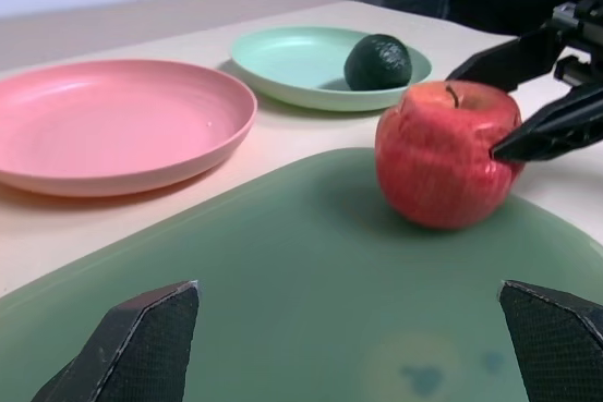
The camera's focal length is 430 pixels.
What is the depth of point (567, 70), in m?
0.244
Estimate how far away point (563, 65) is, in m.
0.247
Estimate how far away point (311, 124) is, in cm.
34.7
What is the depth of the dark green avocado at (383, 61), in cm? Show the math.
True size: about 5.4 cm
Edge pixels: (345, 66), (409, 58)
Apparent size = sqrt((409 - 345)^2 + (66 - 58)^2) = 64 px
Distance from the camera = focal length * true size / apparent size = 430 * 5.4 / 64 = 36.3 cm
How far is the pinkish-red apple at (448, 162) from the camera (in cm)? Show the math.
True size: about 7.6 cm
Edge pixels: (445, 82), (452, 228)
Apparent size = sqrt((452 - 445)^2 + (228 - 82)^2) = 146 px
Distance from the camera = focal length * true size / apparent size = 430 * 7.6 / 146 = 22.4 cm
